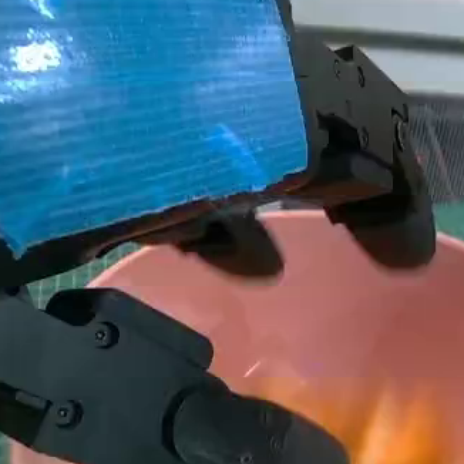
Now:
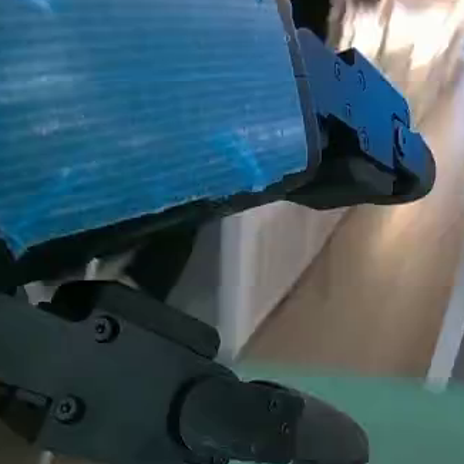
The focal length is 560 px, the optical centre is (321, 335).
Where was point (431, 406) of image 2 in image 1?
hidden
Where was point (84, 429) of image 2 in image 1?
on the gripper
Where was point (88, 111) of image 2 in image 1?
on the gripper
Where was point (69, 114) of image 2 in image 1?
on the gripper
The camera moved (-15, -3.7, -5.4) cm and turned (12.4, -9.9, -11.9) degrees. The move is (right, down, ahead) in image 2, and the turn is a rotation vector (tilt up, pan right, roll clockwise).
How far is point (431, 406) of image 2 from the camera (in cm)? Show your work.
In image 1: hidden, so can't triangulate
Depth ~ 44.1 cm
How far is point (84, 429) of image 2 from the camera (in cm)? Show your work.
In image 1: it moves with the camera, so can't triangulate
Depth ~ 8.0 cm
